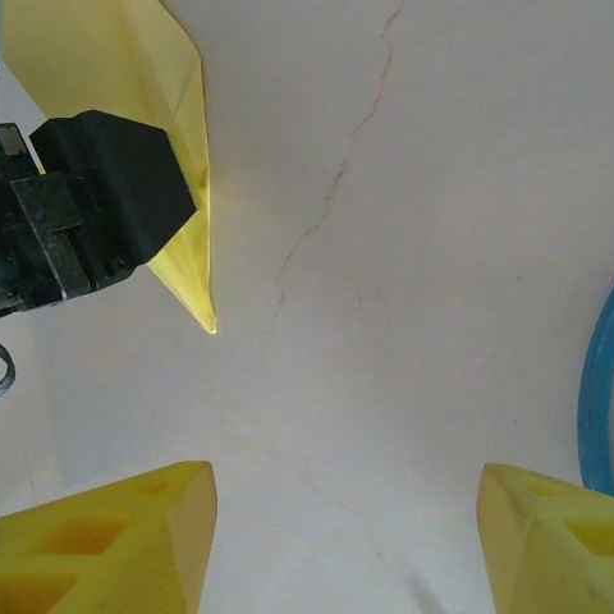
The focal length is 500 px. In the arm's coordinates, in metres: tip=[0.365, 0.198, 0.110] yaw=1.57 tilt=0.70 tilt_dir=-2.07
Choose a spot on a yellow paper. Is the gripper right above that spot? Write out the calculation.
Yellow paper: pixel (114, 56)
Going straight down, the gripper lands at: (517, 370)
Error right in the picture: about -0.223 m
Error up in the picture: about 0.141 m
Picture right, in the arm's axes = (cos(yaw), sin(yaw)) = (cos(1.57), sin(1.57)) = (0.001, 1.000)
Picture up, in the arm's axes = (-sin(yaw), cos(yaw)) = (-1.000, 0.001)
Move = error right * picture right + error up * picture up = -0.223 * (0.001, 1.000) + 0.141 * (-1.000, 0.001) = (-0.141, -0.223) m
Goal = tip + move = (0.365, 0.198) + (-0.141, -0.223) = (0.224, -0.025) m
Length of the move = sqrt((-0.141)^2 + (-0.223)^2) = 0.264 m
Lined up (within 0.02 m)? 0.264 >= 0.02, so no
